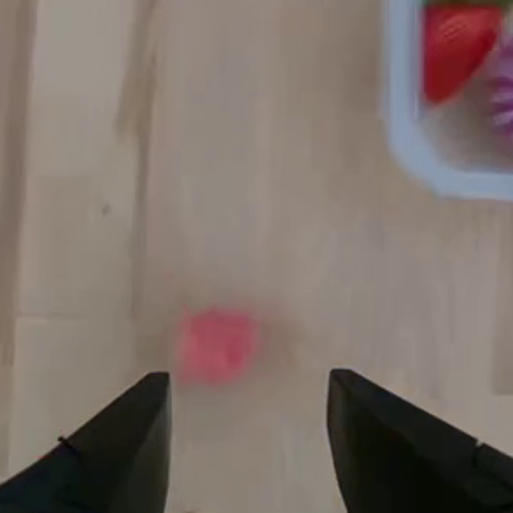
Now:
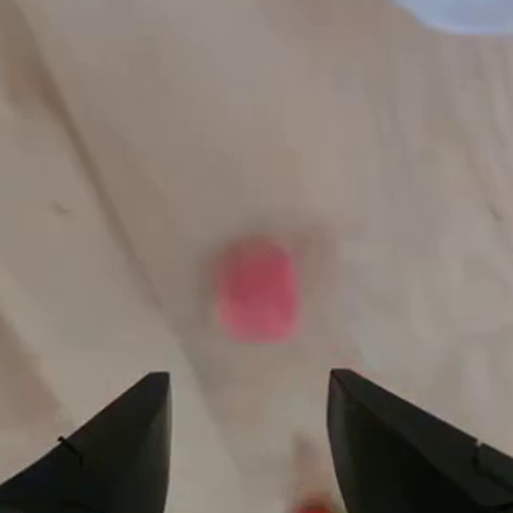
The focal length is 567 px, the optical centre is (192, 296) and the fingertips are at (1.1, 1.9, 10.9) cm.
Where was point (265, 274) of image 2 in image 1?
[227, 325]
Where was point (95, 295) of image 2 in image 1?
[94, 288]
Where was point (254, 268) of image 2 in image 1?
[220, 319]
